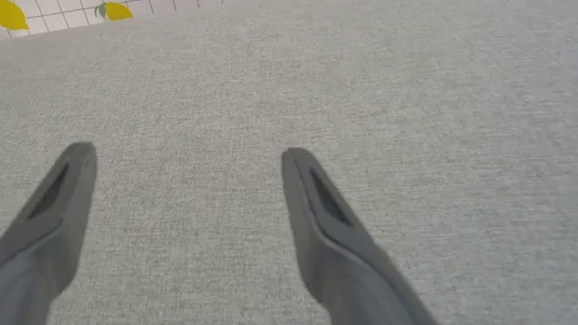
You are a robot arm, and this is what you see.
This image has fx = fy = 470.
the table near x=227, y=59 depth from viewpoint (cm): 32.2
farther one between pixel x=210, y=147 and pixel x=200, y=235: pixel x=210, y=147
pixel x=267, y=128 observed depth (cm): 26.0
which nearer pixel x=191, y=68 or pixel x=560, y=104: pixel x=560, y=104
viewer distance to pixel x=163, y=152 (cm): 25.0
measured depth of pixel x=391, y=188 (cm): 22.7
